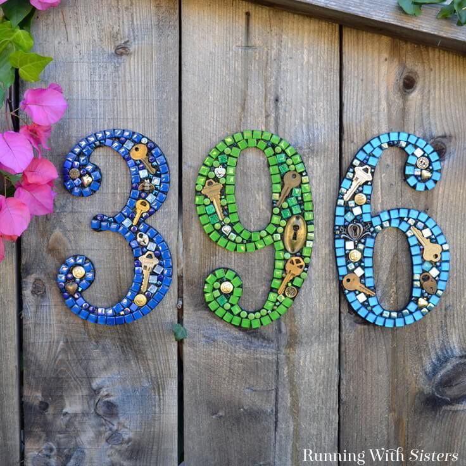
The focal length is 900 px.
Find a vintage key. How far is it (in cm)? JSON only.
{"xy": [214, 195], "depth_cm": 118.4}
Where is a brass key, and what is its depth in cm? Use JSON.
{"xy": [291, 271], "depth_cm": 118.8}
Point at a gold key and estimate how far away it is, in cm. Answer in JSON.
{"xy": [147, 268], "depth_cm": 118.8}
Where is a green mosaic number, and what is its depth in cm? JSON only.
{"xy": [243, 240], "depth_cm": 119.0}
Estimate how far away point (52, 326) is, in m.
1.202
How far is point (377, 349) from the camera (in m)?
1.211
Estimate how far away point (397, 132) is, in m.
1.192
